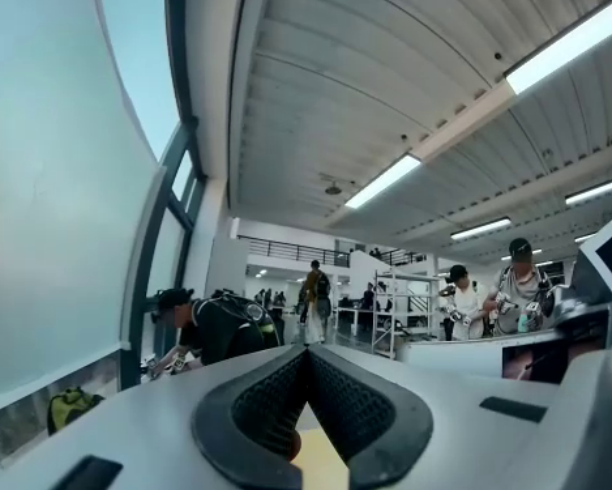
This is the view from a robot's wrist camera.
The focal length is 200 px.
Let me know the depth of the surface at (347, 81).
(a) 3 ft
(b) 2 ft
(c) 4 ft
c
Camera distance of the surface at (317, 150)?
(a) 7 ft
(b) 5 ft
a
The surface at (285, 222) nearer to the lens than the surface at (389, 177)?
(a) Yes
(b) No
b
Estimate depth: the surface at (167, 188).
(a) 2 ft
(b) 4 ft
b
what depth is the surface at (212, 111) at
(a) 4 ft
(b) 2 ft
a
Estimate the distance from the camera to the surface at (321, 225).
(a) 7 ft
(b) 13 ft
b
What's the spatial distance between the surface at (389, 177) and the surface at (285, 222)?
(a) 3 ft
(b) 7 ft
b
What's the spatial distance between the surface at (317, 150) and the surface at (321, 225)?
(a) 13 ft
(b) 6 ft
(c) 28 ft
b
